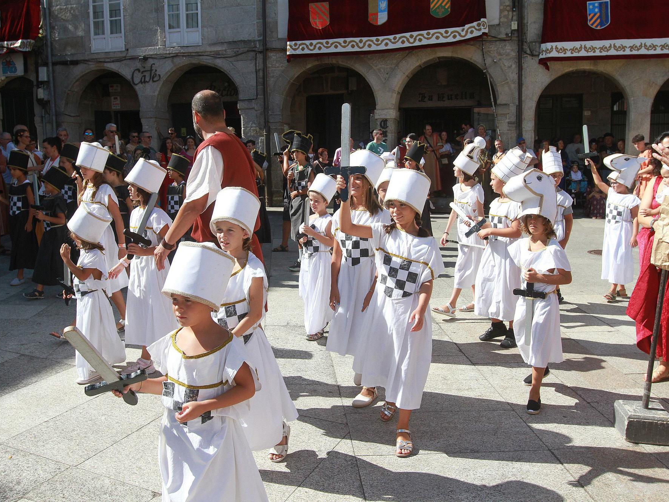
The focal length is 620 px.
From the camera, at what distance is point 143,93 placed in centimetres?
1757

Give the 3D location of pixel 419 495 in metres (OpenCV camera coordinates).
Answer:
(0.46, 1.31, 3.29)

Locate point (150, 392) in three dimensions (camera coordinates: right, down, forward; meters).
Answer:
(-0.79, 0.61, 2.66)

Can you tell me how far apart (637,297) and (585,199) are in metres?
12.2

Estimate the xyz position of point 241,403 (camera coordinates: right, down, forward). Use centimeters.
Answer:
(-41, 67, 270)

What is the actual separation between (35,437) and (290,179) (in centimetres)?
666

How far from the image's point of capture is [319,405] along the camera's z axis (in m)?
4.52

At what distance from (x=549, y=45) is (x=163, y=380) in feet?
47.9

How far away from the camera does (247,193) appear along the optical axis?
3385mm

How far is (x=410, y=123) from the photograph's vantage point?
1928 cm

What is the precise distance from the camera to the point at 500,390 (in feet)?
15.7

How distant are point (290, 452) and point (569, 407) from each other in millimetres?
2114

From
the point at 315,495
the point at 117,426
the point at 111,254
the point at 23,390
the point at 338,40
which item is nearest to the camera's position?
the point at 315,495

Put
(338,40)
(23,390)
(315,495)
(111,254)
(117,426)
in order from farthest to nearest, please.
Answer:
(338,40) > (111,254) > (23,390) > (117,426) > (315,495)

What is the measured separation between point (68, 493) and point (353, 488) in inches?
60.4

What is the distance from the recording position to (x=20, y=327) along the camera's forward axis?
6640 millimetres

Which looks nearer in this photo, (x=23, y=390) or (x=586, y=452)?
(x=586, y=452)

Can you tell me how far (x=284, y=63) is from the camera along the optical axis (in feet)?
54.5

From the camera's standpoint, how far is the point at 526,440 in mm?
3940

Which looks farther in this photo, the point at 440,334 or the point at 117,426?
the point at 440,334

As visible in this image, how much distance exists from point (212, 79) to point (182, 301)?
716 inches

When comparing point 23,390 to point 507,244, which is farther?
point 507,244

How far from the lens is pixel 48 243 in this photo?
7.75 m
